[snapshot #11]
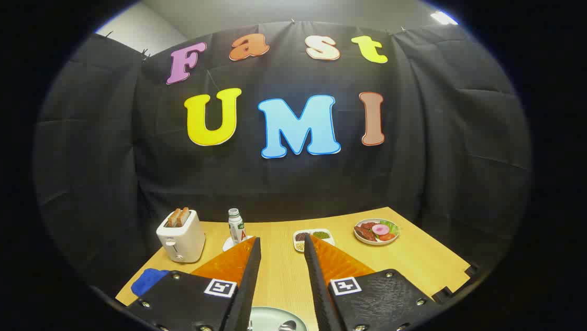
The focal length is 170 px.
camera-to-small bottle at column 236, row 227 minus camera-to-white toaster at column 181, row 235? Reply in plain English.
The distance from the camera to the small bottle at column 236, row 227 minus the distance to the white toaster at column 181, row 235 comes out to 12 centimeters.
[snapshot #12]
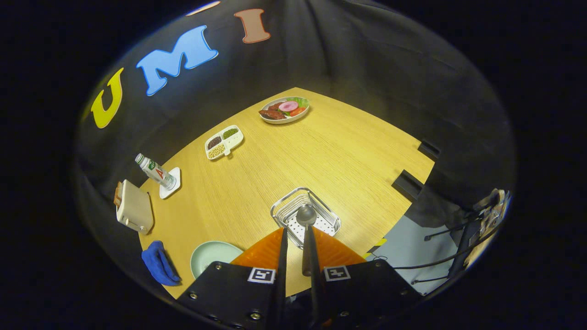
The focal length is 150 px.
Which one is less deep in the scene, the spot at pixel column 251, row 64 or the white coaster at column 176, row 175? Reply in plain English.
In this photo, of the spot at pixel column 251, row 64 and the white coaster at column 176, row 175, the one closer to the camera is the white coaster at column 176, row 175.
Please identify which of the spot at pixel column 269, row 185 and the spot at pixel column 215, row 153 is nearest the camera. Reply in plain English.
Of the spot at pixel column 269, row 185 and the spot at pixel column 215, row 153, the camera is closer to the spot at pixel column 269, row 185.
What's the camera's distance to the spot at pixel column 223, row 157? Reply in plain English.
The spot at pixel column 223, row 157 lies at roughly 47 centimeters from the camera.
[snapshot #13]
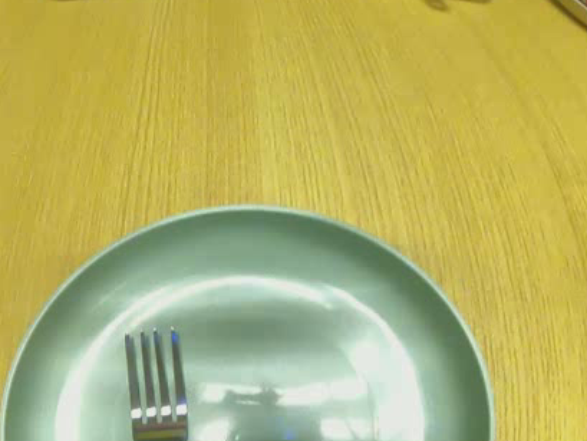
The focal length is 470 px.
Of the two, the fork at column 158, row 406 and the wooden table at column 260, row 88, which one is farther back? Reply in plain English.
Between the fork at column 158, row 406 and the wooden table at column 260, row 88, the more distant from the lens is the wooden table.
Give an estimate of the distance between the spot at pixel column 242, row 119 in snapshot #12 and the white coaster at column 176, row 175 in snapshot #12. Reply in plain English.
In the real scene, the spot at pixel column 242, row 119 in snapshot #12 and the white coaster at column 176, row 175 in snapshot #12 are separated by 41 centimeters, point to point.
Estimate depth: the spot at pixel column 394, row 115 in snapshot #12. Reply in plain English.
The range from the camera to the spot at pixel column 394, row 115 in snapshot #12 is 47 centimeters.
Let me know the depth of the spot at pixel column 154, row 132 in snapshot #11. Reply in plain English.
The range from the camera to the spot at pixel column 154, row 132 in snapshot #11 is 65 centimeters.
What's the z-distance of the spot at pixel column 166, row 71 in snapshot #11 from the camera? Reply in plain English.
The spot at pixel column 166, row 71 in snapshot #11 has a depth from the camera of 61 centimeters.
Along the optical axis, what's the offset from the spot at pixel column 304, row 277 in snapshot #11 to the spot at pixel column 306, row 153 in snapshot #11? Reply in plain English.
Relative to the spot at pixel column 304, row 277 in snapshot #11, the spot at pixel column 306, row 153 in snapshot #11 is further back by 39 centimeters.
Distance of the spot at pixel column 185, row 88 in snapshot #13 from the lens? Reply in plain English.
Seen from the camera, the spot at pixel column 185, row 88 in snapshot #13 lies at a depth of 27 centimeters.
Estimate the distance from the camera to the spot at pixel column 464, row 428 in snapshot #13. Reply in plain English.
The estimated depth of the spot at pixel column 464, row 428 in snapshot #13 from the camera is 15 centimeters.
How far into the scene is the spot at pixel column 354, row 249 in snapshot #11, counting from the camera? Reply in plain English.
The spot at pixel column 354, row 249 in snapshot #11 sits 54 centimeters from the camera.
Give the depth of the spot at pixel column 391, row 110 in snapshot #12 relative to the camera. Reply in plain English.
The depth of the spot at pixel column 391, row 110 in snapshot #12 is 47 centimeters.
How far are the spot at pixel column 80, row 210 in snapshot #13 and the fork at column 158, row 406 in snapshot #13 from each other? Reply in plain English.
The segment joining the spot at pixel column 80, row 210 in snapshot #13 and the fork at column 158, row 406 in snapshot #13 has a length of 12 centimeters.
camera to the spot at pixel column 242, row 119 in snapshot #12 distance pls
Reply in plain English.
Seen from the camera, the spot at pixel column 242, row 119 in snapshot #12 lies at a depth of 64 centimeters.
